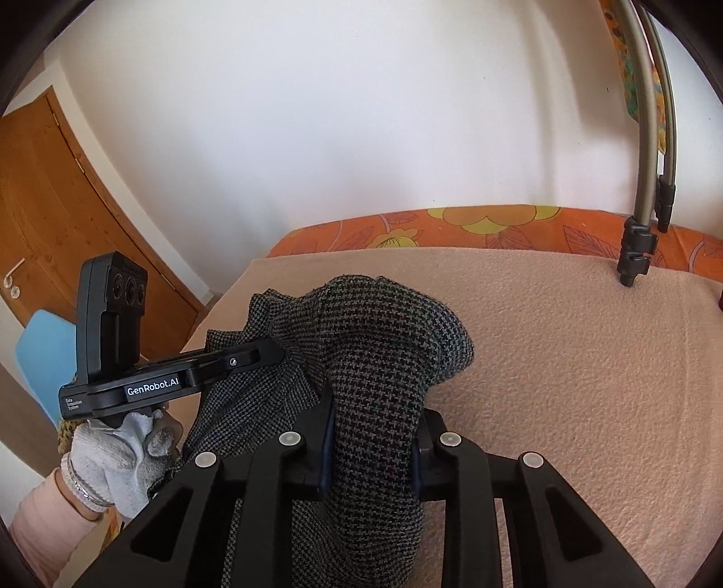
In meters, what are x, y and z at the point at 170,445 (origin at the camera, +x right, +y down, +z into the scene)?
(-0.144, 0.098, 0.150)

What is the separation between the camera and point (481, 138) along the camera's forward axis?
0.209 metres

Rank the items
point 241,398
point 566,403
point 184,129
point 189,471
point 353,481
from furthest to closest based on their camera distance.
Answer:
1. point 184,129
2. point 241,398
3. point 566,403
4. point 353,481
5. point 189,471

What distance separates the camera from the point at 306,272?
0.343m

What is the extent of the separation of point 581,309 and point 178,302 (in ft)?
5.454

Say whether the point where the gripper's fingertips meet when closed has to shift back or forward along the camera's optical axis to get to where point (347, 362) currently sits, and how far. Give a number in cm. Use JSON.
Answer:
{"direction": "back", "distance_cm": 2.9}

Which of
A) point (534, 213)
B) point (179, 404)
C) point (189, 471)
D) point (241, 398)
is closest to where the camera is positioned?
point (189, 471)

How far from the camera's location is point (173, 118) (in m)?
0.383

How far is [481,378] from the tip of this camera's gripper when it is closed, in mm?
72

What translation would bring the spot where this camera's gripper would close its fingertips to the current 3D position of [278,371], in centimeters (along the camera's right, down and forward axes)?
(-6.2, 0.4, 5.5)

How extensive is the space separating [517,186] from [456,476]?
27.0 centimetres

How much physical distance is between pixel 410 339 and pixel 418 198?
26.6 centimetres

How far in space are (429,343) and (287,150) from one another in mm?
381

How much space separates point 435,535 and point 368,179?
362 mm

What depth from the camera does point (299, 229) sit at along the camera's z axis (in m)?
0.499

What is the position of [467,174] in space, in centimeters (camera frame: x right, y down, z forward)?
(10.7, -14.4, 25.0)

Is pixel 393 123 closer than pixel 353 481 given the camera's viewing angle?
No

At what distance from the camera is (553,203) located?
215 millimetres

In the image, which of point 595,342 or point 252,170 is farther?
point 252,170

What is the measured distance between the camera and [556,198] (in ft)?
0.686

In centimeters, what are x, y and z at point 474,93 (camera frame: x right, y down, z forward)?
(9.7, -19.4, 17.4)

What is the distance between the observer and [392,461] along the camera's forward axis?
0.268ft

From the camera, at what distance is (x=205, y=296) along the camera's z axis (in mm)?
1499

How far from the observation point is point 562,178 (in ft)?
0.619

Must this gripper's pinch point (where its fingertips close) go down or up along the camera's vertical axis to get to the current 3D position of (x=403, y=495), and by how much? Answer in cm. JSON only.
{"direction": "down", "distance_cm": 2.5}

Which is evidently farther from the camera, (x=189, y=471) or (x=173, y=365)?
(x=173, y=365)

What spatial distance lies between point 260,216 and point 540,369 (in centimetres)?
57.4
